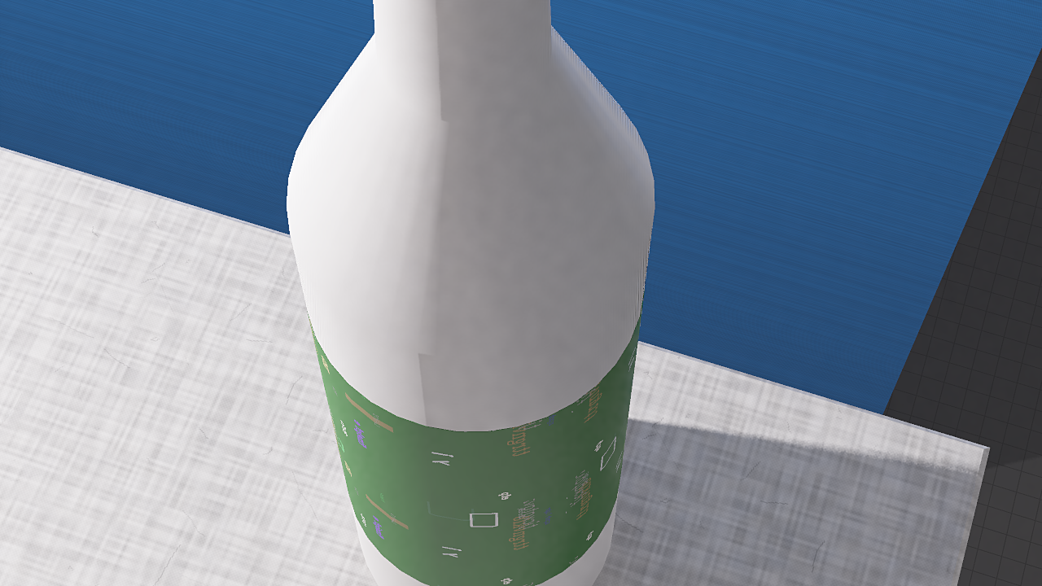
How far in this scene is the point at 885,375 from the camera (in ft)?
4.174

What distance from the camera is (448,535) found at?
44.8 cm

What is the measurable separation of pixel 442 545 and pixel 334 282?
11.7 cm

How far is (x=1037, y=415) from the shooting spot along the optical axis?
1512 mm

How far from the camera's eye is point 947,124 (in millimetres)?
1001

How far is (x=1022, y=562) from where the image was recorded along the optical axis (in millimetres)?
1452

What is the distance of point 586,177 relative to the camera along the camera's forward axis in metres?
0.345

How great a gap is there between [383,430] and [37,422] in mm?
191

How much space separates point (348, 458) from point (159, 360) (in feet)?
0.442

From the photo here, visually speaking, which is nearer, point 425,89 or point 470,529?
point 425,89

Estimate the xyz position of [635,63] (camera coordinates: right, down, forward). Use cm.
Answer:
(6.6, -13.2, 105.0)

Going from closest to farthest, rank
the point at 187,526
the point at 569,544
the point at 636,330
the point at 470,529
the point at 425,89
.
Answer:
1. the point at 425,89
2. the point at 636,330
3. the point at 470,529
4. the point at 569,544
5. the point at 187,526

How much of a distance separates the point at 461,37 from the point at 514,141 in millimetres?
31

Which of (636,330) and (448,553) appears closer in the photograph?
(636,330)

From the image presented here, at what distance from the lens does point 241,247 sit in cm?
58.3

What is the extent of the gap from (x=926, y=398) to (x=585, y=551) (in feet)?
3.530

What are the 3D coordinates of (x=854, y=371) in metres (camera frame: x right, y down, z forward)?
(0.235, 0.055, 1.282)

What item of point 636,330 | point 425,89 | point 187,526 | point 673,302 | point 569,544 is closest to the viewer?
point 425,89

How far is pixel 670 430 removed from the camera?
553 millimetres

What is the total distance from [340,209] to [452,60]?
54mm

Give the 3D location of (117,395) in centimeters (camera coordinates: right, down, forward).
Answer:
(-12.4, 3.1, 55.8)

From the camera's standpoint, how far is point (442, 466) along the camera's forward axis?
0.409 metres

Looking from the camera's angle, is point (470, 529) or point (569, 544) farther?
point (569, 544)
